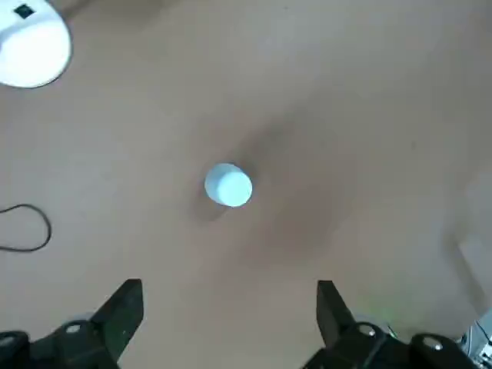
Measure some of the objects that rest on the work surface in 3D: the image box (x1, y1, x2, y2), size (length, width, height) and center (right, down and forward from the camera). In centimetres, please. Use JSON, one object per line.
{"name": "white round object", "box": [204, 163, 253, 208], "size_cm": [6.8, 6.4, 8.4], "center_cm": [-3.5, 0.1, 51.2]}

